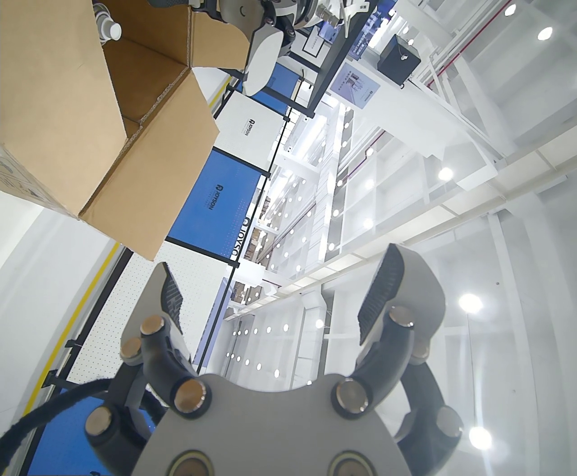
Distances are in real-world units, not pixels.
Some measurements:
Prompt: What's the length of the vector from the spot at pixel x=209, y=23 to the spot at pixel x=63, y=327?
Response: 236.6 cm

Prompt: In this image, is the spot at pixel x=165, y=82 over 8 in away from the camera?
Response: yep

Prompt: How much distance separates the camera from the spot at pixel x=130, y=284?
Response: 199.6 cm

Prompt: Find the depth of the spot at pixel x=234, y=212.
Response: 262.9 cm

